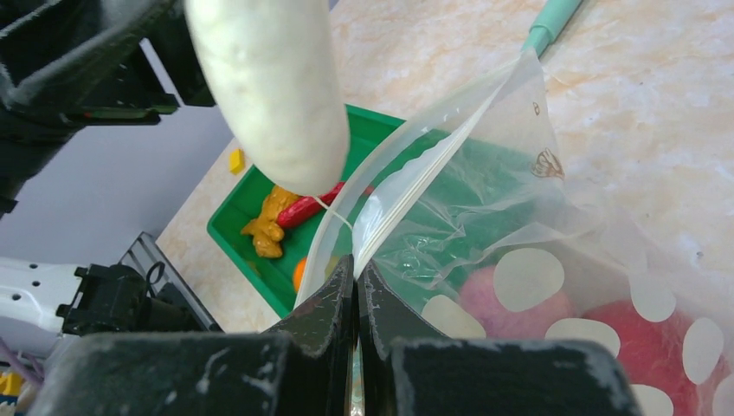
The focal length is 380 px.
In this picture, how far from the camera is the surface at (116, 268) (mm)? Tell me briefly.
It's 453 mm away.
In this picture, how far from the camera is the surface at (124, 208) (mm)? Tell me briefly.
It's 714 mm away.
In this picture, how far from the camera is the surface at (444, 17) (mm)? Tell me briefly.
It's 582 mm away.
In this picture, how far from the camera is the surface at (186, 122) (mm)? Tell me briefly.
It's 737 mm away.
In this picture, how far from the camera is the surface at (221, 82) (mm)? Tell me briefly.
It's 142 mm away.
